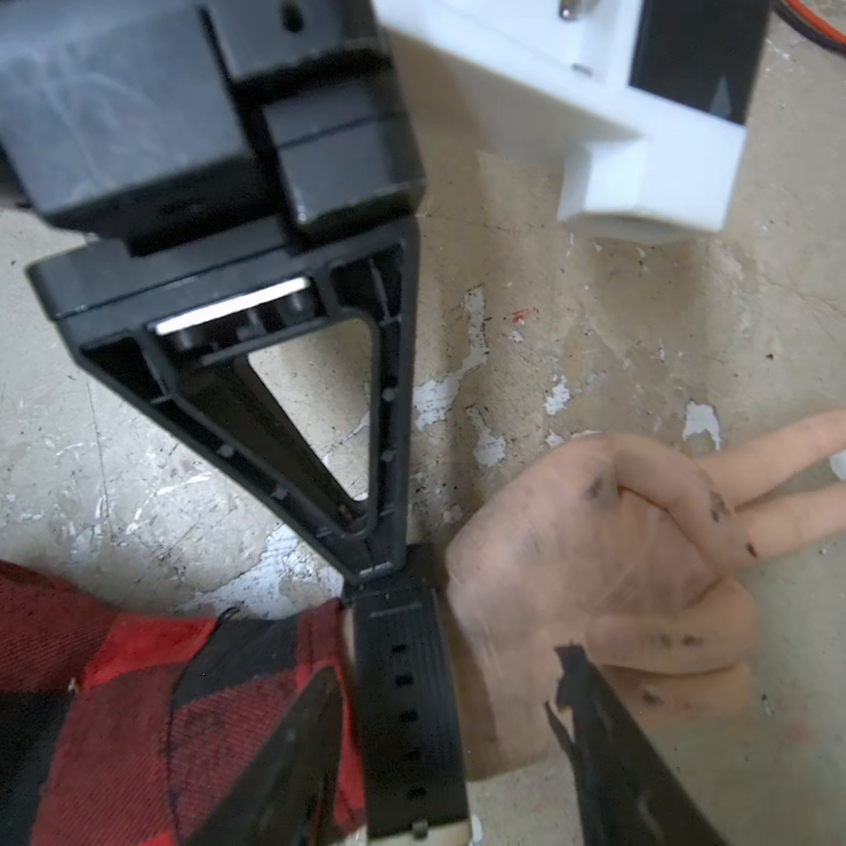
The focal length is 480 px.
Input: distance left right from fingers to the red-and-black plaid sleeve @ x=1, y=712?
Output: Roughly 10.1 cm to the left for the red-and-black plaid sleeve @ x=1, y=712.
